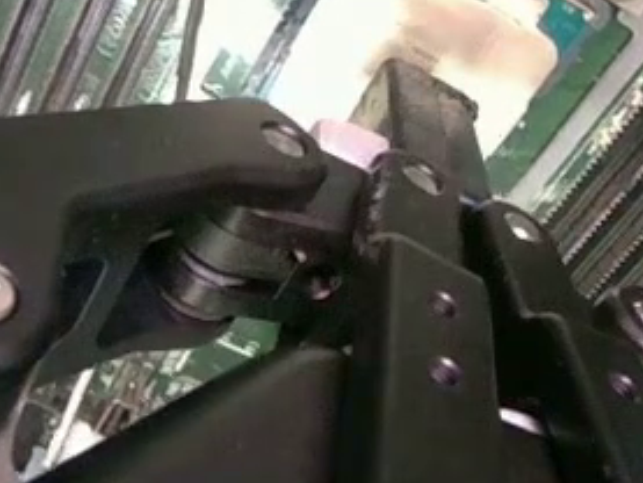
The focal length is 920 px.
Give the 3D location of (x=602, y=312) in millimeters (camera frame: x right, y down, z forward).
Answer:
(38, 9, 124)

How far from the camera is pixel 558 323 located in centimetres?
10.5

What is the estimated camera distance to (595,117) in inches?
7.06

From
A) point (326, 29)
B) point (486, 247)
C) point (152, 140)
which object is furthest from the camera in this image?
point (326, 29)

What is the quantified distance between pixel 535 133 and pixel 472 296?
88 mm

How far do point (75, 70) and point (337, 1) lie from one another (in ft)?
0.181

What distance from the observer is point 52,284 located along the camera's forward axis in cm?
7.7

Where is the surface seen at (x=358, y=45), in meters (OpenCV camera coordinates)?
(0.007, -0.036, 0.166)

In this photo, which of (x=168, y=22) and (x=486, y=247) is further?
(x=168, y=22)

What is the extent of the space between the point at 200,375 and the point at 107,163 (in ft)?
0.464

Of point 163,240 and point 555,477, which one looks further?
point 163,240

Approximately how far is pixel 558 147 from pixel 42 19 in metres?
0.104

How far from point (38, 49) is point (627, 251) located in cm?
12.8

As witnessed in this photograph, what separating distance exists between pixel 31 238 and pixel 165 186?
21mm

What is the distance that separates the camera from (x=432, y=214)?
12.0cm

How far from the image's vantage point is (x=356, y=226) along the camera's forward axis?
0.386 feet

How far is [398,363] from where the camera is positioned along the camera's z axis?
84mm

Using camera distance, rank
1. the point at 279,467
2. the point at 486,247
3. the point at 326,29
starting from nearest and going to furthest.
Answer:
the point at 279,467 → the point at 486,247 → the point at 326,29

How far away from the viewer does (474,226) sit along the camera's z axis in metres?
0.132

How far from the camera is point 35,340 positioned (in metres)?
0.073

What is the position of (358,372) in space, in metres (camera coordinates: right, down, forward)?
(0.003, 0.012, 0.086)

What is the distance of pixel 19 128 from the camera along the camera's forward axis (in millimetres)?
92

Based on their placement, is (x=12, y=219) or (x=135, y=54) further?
(x=135, y=54)
